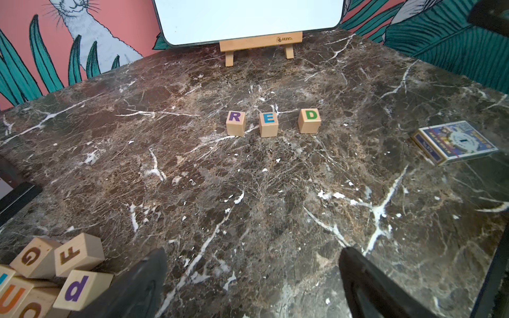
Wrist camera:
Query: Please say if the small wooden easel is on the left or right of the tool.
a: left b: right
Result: b
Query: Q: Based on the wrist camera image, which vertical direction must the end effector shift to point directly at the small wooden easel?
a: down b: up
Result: b
